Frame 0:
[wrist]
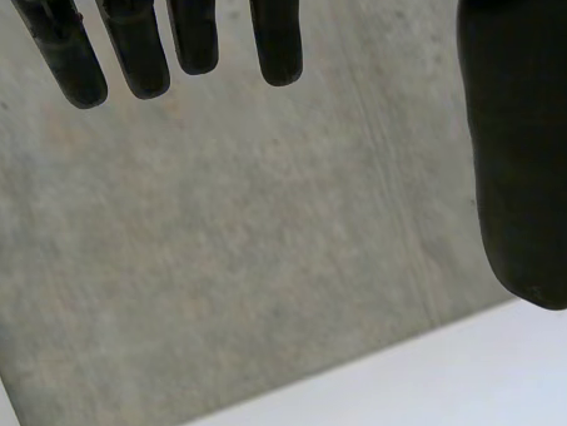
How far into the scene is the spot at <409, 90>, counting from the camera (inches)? Approx. 25.8 in
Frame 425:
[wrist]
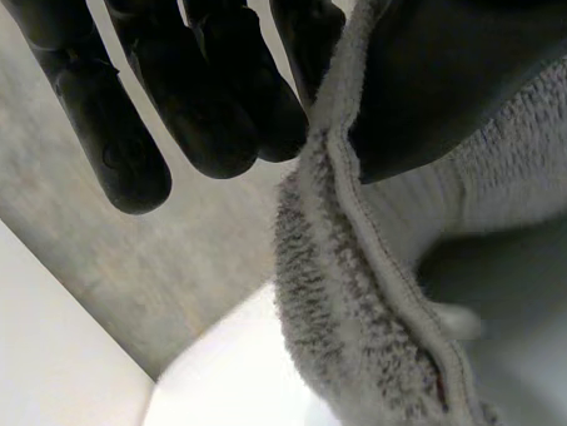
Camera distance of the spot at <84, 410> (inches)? Approx. 18.1 in
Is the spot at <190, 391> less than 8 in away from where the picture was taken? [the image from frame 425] No
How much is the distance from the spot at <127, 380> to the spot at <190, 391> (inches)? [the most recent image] Approx. 4.4 in
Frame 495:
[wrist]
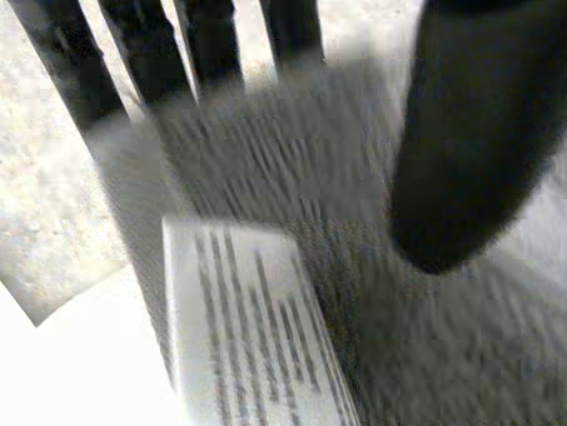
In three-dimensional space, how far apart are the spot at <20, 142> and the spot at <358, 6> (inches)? Approx. 14.2 in
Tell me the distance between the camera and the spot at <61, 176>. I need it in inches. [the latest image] Approx. 19.0 in
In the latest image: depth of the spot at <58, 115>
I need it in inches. Approx. 18.5 in
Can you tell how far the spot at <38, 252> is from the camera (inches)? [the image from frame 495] Approx. 19.4 in
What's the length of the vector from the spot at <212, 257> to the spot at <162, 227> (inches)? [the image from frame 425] Approx. 2.8 in
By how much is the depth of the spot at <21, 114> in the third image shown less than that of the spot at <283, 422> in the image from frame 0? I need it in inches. 4.8 in
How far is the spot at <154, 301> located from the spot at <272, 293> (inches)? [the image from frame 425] Approx. 6.1 in
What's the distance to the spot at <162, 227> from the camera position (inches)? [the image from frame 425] Approx. 23.6 in
